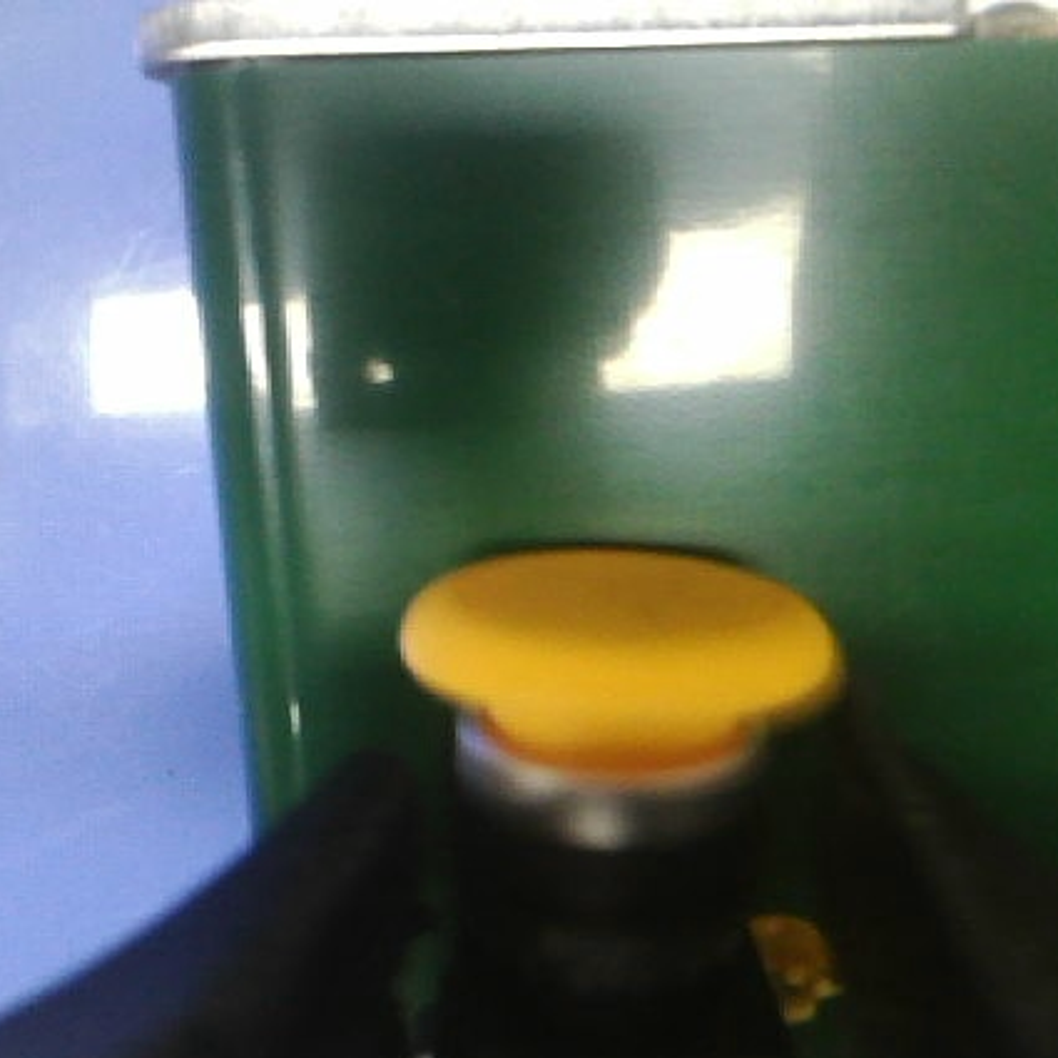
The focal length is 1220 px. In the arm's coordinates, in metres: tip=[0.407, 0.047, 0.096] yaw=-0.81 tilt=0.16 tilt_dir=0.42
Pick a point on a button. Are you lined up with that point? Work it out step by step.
Button: pixel (618, 653)
Where the gripper would land: (614, 896)
Offset right in the image ≈ -0.001 m
Offset up in the image ≈ 0.028 m
Image right, in the arm's axes = (cos(yaw), sin(yaw)) = (cos(-0.81), sin(-0.81)) = (0.689, -0.724)
Image up, in the arm's axes = (-sin(yaw), cos(yaw)) = (0.724, 0.689)
Move = offset right × image right + offset up × image up = -0.001 × (0.689, -0.724) + 0.028 × (0.724, 0.689) = (0.020, 0.020) m
New position = tip + move = (0.407, 0.047) + (0.020, 0.020) = (0.427, 0.067) m
Length of the move = √(0.020² + 0.020²) = 0.028 m
Lined up (within 0.02 m)? 0.028 ≥ 0.02, so no
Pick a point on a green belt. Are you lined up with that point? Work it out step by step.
Green belt: pixel (1016, 496)
Where the gripper would land: (614, 896)
Offset right in the image ≈ 0.039 m
Offset up in the image ≈ 0.038 m
Image right, in the arm's axes = (cos(yaw), sin(yaw)) = (cos(-0.81), sin(-0.81)) = (0.689, -0.724)
Image up, in the arm's axes = (-sin(yaw), cos(yaw)) = (0.724, 0.689)
Move = offset right × image right + offset up × image up = 0.039 × (0.689, -0.724) + 0.038 × (0.724, 0.689) = (0.054, -0.002) m
New position = tip + move = (0.407, 0.047) + (0.054, -0.002) = (0.461, 0.045) m
Length of the move = √(0.054² + (-0.002)²) = 0.054 m
Lined up (within 0.02 m)? 0.054 ≥ 0.02, so no
